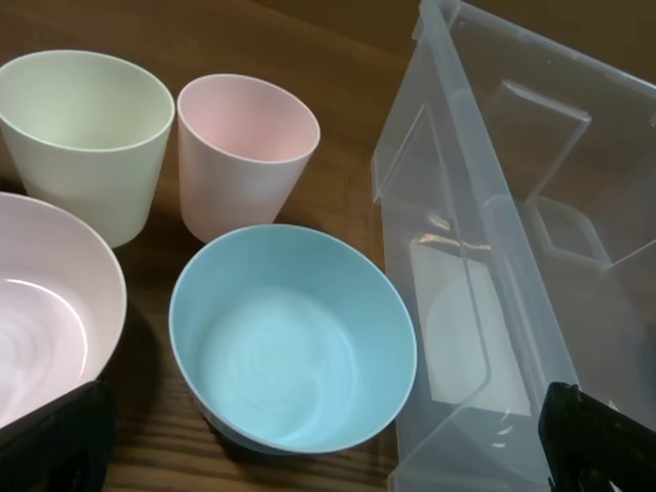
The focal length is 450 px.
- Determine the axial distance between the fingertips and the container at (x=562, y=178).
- 34.3 centimeters
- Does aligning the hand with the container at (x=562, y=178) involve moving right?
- yes
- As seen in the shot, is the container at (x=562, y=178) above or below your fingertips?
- above
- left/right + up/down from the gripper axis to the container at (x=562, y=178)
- 22.4 centimeters right, 5.6 centimeters down
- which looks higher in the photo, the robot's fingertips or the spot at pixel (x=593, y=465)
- the robot's fingertips
